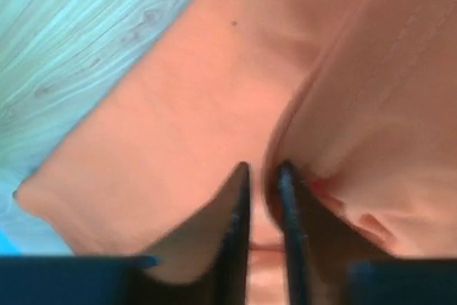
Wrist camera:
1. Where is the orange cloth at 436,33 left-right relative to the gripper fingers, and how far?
4.6 centimeters right or so.
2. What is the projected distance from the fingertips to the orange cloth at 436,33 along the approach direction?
About 1.6 centimeters, forward only.
